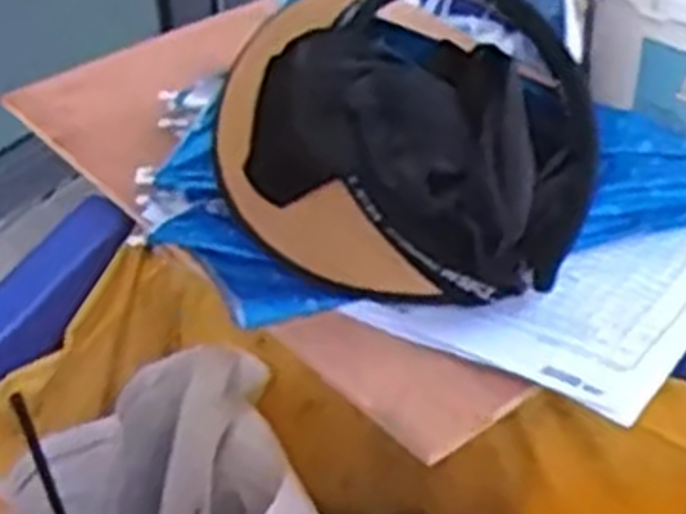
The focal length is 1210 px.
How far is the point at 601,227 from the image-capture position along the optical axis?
2.168ft

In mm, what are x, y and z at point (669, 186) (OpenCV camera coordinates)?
(180, -39, 673)

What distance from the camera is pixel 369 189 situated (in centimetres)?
58.0

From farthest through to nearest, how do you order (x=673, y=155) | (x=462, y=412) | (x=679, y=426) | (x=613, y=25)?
(x=613, y=25), (x=673, y=155), (x=679, y=426), (x=462, y=412)

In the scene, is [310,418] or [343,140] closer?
[343,140]

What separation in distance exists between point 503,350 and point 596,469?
14.8 centimetres

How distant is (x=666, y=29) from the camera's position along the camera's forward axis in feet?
2.34

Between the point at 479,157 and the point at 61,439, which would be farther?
the point at 61,439

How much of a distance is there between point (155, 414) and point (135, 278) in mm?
119

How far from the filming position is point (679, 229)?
66.5cm

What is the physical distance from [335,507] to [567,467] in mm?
188

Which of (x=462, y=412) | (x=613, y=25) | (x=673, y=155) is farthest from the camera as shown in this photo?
(x=613, y=25)

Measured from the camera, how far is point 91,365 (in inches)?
28.29

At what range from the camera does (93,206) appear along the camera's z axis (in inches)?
27.34

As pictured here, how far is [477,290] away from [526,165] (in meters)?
0.07

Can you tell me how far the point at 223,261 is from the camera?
638mm

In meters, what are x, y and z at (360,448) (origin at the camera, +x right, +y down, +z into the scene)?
(0.011, 0.128, 0.815)

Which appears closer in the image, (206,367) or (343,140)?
(343,140)

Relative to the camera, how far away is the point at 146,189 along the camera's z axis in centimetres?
68.4

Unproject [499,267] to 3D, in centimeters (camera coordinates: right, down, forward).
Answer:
(7.4, 0.5, 57.3)

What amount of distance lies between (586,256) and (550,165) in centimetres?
6.7

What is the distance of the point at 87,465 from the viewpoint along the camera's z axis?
2.484 feet

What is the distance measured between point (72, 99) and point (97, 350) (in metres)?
0.19
